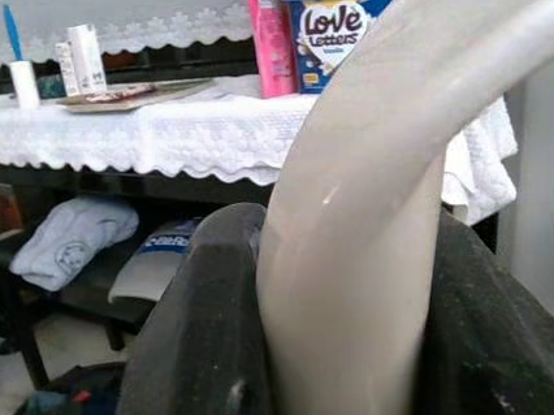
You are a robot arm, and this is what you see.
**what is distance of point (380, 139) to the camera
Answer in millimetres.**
About 73 mm.

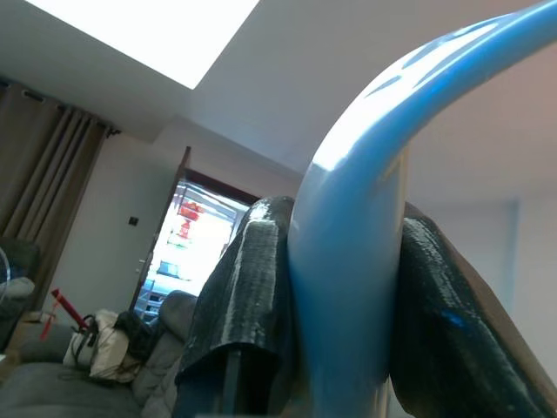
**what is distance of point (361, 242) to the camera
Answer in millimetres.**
About 61 mm.

